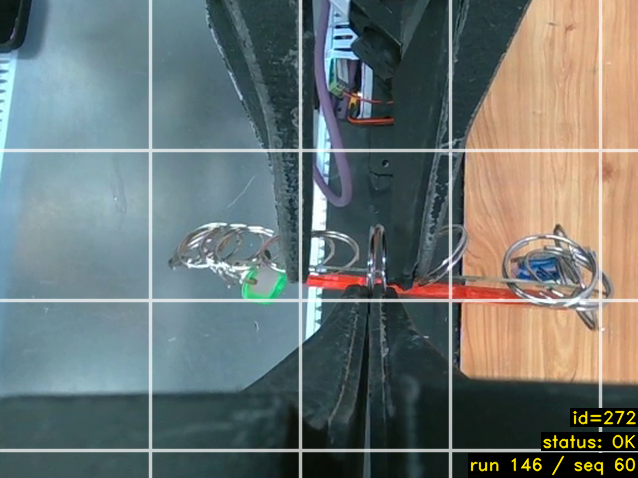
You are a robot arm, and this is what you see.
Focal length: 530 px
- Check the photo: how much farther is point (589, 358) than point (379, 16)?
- 6.9 cm farther.
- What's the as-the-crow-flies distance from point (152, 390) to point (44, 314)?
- That's roughly 13.8 cm.
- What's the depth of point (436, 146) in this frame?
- That's 10.5 cm.
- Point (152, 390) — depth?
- Approximately 49.8 cm.
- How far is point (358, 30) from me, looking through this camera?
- Depth: 36.1 cm.
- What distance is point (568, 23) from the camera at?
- The depth is 43.8 cm.
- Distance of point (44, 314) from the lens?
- 54.0 cm from the camera.
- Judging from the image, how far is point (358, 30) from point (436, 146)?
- It's about 28.5 cm.
